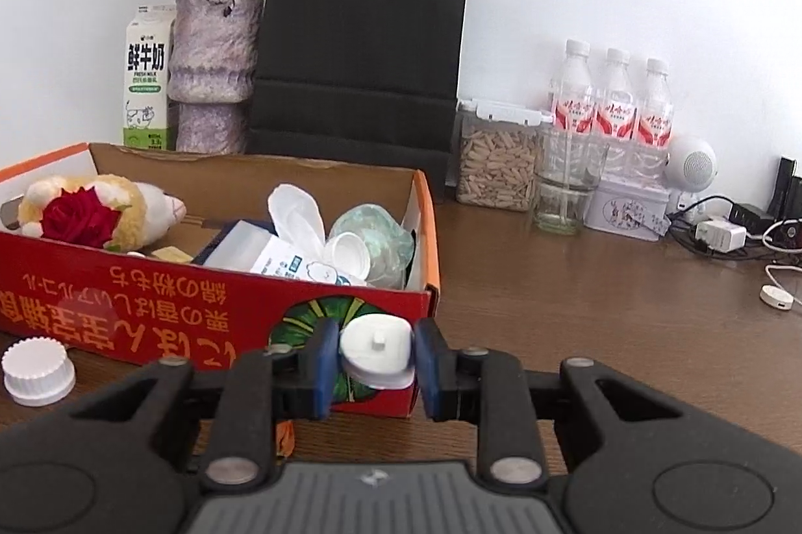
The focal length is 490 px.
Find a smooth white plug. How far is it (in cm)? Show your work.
Pixel: (376, 350)
Edge pixels: (373, 313), (379, 390)
Apparent size = √((379 − 373)² + (390 − 313)²) = 77 px
Physical size ≈ 2.1 cm
Depth = focal length × physical size ÷ apparent size = 490 × 2.1 ÷ 77 = 13.4 cm
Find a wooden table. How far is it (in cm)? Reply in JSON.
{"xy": [634, 331], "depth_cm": 31.2}
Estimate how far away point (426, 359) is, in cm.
10.5
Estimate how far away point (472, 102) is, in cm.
56.3
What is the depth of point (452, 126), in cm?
55.5
